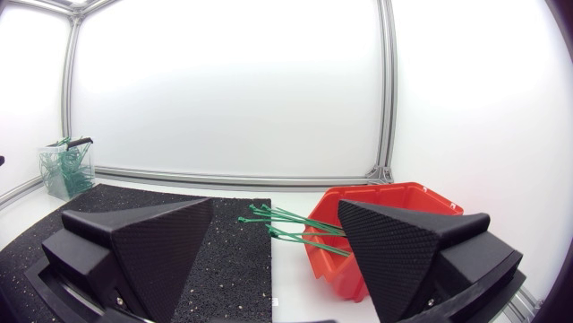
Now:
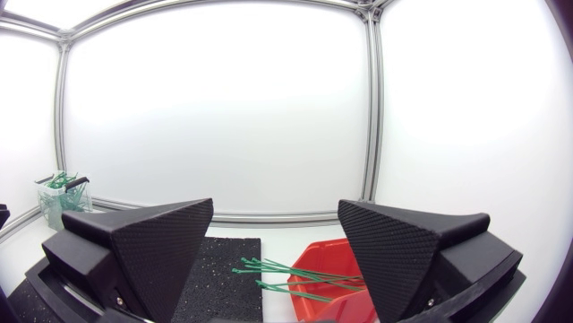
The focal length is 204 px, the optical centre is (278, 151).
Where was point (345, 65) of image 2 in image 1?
[358, 31]
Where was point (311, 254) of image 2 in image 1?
[329, 201]
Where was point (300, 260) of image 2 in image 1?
[317, 210]
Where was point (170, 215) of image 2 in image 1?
on the gripper
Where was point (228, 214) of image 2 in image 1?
[235, 176]
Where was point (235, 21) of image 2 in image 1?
out of view
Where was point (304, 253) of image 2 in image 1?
[322, 200]
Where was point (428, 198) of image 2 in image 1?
[447, 157]
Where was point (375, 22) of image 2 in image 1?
out of view
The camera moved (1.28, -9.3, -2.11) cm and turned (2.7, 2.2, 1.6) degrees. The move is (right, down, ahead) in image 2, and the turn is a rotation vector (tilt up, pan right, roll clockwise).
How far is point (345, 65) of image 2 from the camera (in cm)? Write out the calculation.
Match in image 1: (358, 31)
Lens distortion: too large to triangulate
Estimated depth ≈ 60.3 cm
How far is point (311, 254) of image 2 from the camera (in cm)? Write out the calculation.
Match in image 1: (329, 201)
Lens distortion: too large to triangulate
Estimated depth ≈ 34.1 cm
